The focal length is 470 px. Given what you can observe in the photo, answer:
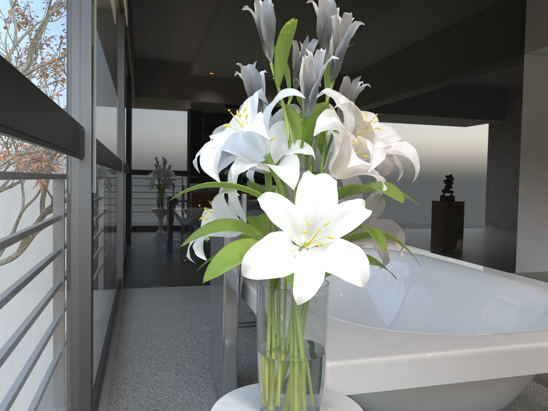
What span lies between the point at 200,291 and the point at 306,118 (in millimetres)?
3342

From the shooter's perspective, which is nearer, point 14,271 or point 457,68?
point 14,271

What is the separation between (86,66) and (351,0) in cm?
362

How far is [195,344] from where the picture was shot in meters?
2.69

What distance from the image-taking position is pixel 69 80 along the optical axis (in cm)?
212

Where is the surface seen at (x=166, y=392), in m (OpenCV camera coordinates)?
(-0.47, 0.84, 2.08)

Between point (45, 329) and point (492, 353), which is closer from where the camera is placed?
point (45, 329)

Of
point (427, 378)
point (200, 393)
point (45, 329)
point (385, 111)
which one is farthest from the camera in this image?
point (385, 111)

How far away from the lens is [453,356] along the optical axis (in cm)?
122

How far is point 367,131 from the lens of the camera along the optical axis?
2.81 ft

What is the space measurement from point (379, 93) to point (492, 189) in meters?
1.61

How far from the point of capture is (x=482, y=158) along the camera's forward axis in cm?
490

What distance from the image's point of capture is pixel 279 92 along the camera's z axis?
84cm

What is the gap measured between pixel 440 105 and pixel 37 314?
4.07 meters

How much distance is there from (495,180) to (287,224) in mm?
4792

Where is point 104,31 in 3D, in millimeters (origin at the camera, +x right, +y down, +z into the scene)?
(-1197, -1190, 3344)

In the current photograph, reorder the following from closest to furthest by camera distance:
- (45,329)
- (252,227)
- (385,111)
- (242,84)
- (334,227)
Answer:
1. (334,227)
2. (252,227)
3. (45,329)
4. (242,84)
5. (385,111)

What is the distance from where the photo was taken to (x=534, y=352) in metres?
1.29

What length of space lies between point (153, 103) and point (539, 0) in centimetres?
396

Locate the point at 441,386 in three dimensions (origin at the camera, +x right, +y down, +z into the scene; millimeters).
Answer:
(531, 590, 1507)

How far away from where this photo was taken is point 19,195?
1280 millimetres

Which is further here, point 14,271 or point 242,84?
point 242,84

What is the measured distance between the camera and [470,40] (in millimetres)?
4797
